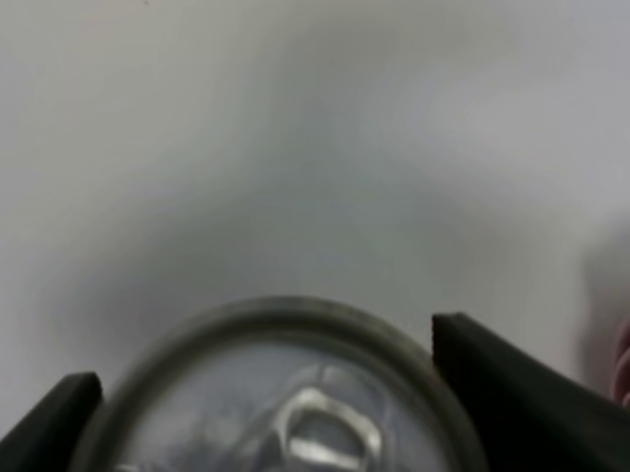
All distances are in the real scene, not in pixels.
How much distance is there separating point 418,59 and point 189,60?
0.077 m

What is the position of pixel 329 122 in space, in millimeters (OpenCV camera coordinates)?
(5, -38, 193)

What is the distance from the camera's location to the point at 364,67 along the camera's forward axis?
7.90 inches

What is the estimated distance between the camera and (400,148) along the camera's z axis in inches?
7.55

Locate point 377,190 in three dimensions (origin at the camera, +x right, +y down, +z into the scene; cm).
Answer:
(2.0, -1.6, 18.7)

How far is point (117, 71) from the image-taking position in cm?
19.6

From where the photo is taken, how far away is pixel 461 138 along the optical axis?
0.195 meters

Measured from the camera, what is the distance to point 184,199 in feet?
0.601

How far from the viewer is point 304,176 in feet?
0.614

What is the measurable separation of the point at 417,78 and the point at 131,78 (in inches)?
3.73

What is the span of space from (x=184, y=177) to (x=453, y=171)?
0.280 feet

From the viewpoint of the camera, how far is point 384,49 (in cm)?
20.4

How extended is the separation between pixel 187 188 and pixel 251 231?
0.024m

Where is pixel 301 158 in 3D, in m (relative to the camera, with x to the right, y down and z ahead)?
(-0.004, -0.026, 0.189)

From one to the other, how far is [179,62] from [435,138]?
0.289 feet

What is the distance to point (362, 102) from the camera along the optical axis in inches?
7.73

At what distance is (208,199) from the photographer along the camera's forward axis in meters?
0.184

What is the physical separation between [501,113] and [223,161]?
94mm
